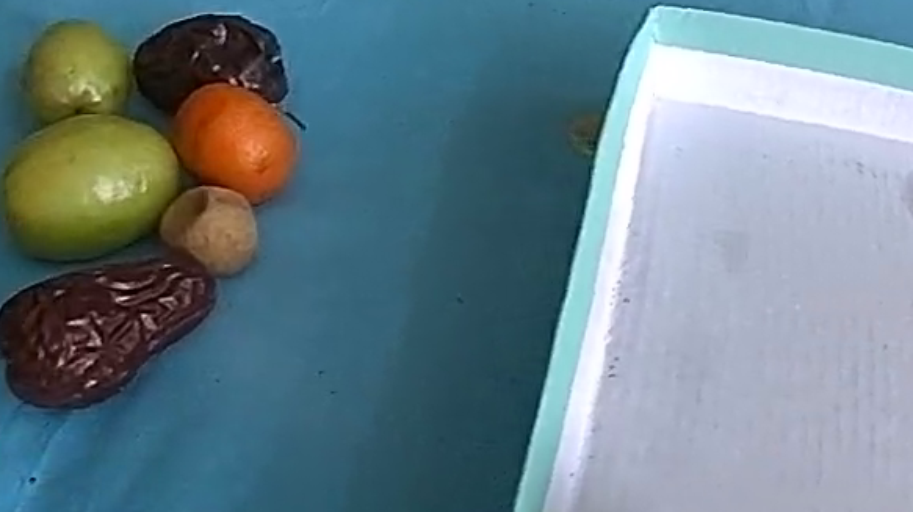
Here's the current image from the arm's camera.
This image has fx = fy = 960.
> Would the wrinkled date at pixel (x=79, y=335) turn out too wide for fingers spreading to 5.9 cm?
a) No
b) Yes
a) No
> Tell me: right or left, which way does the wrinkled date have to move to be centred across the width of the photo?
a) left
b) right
b) right
